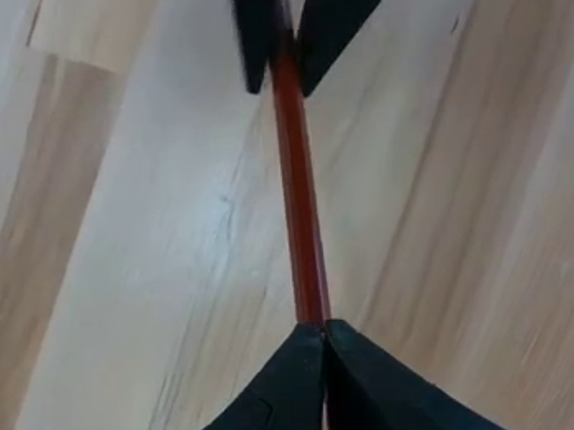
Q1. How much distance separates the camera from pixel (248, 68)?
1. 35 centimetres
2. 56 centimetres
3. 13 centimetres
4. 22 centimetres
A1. 3

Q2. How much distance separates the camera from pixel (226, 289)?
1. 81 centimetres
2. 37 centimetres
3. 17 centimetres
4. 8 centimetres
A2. 3

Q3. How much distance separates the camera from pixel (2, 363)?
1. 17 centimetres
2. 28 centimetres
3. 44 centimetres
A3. 1

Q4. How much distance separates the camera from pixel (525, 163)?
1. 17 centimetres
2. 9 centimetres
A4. 1

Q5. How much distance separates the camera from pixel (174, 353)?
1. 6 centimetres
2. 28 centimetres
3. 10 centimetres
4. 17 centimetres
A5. 4

